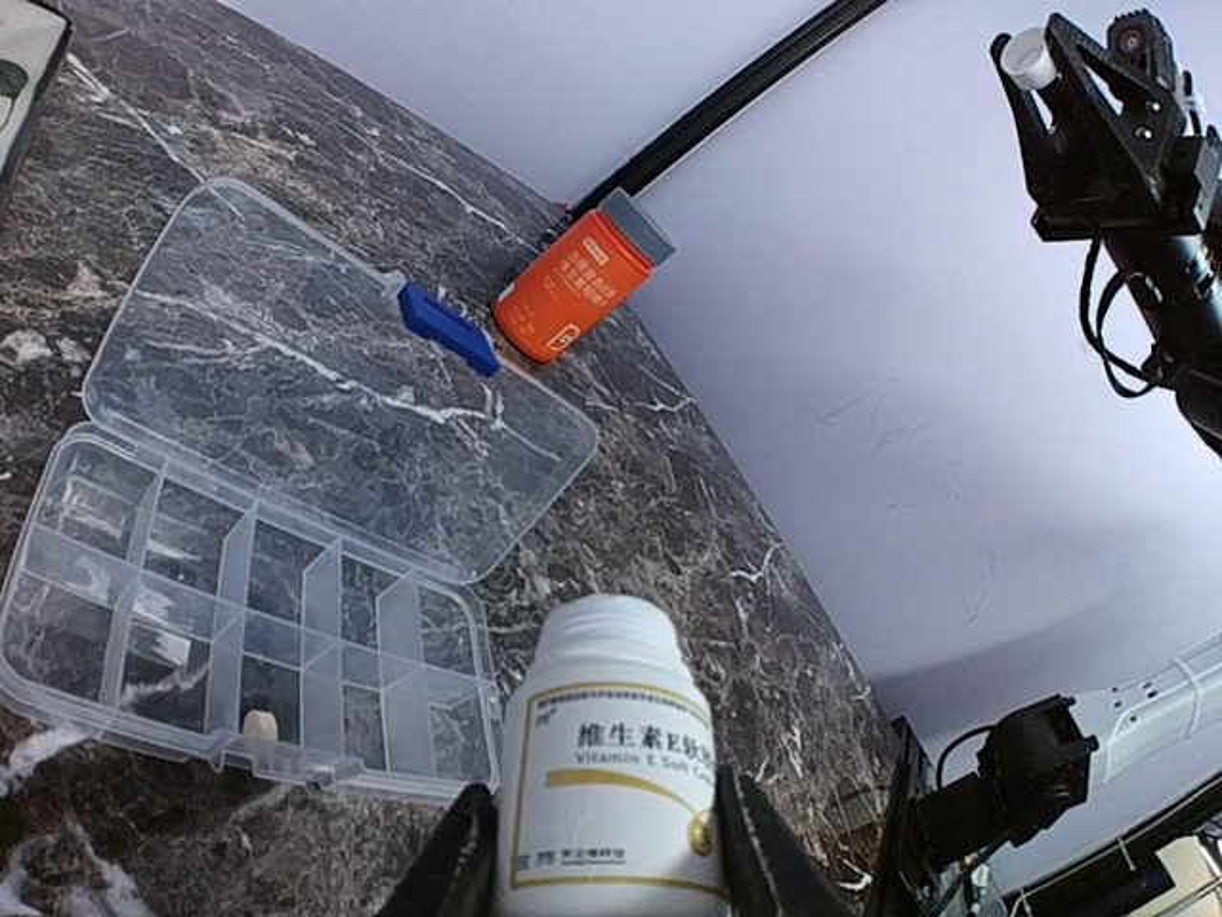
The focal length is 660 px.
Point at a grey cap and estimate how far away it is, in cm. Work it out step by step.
Location: (638, 228)
Edges: (608, 195), (667, 258)
Span in the image = sqrt((667 - 608)^2 + (258 - 195)^2) = 86 px
Physical span ≈ 4.9 cm
Distance = focal length * physical span / span in the image = 660 * 4.9 / 86 = 37.6 cm
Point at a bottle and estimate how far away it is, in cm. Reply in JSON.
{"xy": [608, 831], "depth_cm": 7.2}
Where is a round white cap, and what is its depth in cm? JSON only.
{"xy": [1028, 65], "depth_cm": 19.8}
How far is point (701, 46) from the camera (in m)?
0.662
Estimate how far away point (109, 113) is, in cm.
19.4
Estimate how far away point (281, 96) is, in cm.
33.5
